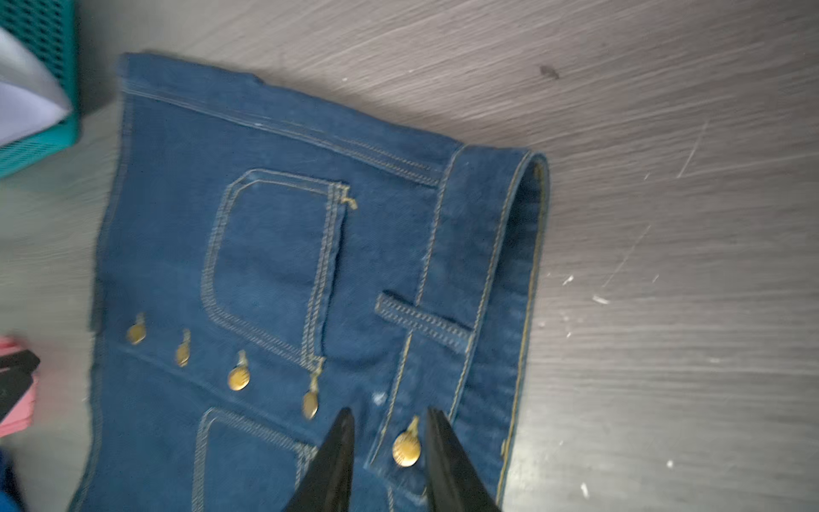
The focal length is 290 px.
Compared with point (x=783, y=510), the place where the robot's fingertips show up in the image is higher.
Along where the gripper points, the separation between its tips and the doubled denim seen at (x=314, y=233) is 14.5 centimeters.
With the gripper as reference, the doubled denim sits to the left.
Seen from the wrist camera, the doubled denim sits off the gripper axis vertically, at 0.4 centimeters up.
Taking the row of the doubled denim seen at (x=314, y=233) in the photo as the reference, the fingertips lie below it.
